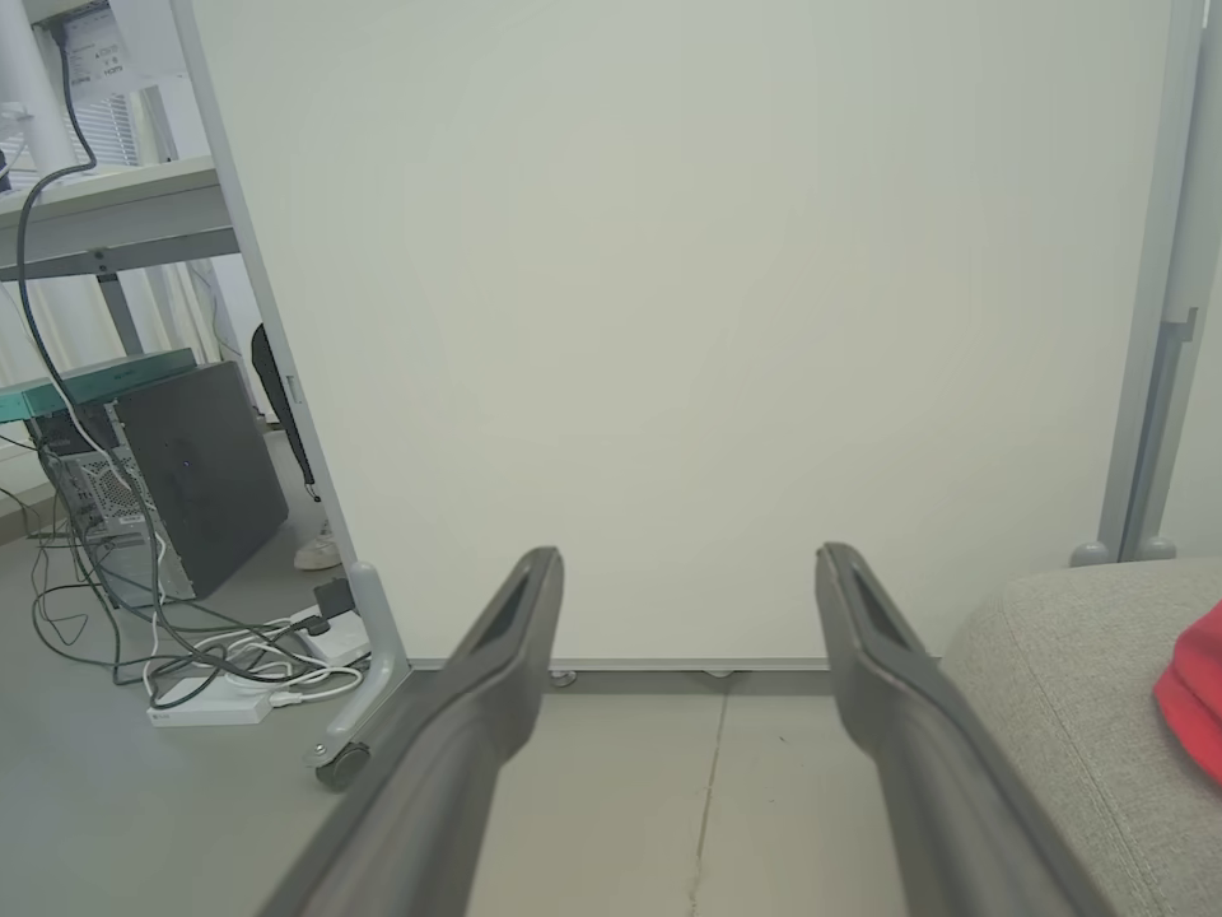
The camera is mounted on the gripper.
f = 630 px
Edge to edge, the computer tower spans 0.45 m.
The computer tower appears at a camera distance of 1.32 m.
